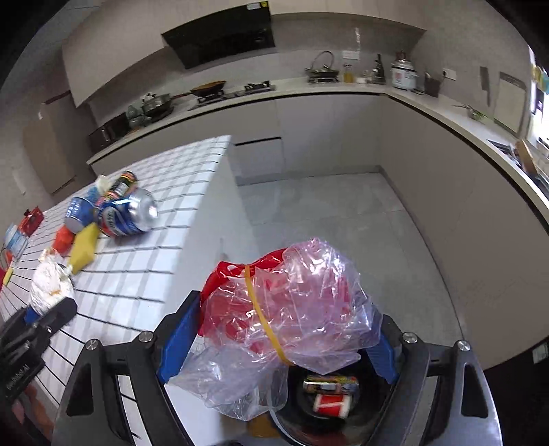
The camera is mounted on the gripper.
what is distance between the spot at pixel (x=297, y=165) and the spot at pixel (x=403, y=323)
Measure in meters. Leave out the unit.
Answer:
1.40
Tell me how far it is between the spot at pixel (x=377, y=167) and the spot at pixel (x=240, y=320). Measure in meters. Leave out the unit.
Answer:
1.92
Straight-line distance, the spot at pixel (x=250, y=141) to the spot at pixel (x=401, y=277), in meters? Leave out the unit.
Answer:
1.41
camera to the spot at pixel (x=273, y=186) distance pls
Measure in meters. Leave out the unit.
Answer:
1.77
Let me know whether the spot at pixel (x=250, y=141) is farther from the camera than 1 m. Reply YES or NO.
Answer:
YES
